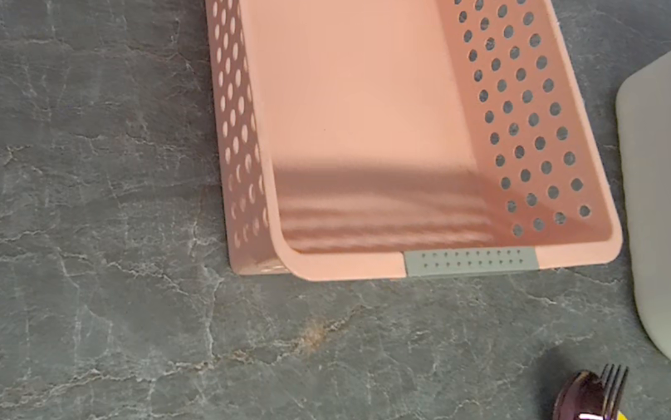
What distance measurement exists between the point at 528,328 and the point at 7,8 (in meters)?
0.381

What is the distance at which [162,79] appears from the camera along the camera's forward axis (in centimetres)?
32.3

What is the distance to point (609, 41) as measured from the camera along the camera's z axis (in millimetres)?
549

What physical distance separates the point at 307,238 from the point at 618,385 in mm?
226

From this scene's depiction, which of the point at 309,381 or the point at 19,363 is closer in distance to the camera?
the point at 19,363

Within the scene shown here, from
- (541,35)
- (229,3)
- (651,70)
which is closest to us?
(229,3)

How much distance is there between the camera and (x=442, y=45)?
1.437 ft

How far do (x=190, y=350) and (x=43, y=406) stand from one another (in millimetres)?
77

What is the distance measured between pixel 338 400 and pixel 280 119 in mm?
157

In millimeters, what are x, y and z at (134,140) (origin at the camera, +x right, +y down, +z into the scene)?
(-116, -37, 306)

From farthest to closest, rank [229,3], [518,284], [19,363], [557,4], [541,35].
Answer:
[557,4] > [518,284] > [541,35] > [229,3] > [19,363]

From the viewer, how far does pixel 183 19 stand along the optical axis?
0.340 meters

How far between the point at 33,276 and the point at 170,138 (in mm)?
105

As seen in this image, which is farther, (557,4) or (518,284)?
(557,4)

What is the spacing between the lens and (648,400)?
452 mm

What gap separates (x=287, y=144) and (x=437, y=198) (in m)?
0.111

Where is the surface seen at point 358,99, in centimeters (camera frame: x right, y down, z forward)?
(1.3, -7.1, 38.7)

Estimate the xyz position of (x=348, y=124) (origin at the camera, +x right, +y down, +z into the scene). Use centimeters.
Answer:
(0.6, -5.4, 37.8)

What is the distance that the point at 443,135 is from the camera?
41.6 cm

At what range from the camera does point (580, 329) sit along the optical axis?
1.437 feet

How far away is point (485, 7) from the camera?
41.3 centimetres

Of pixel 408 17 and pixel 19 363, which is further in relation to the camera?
pixel 408 17

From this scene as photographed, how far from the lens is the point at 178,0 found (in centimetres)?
34.2
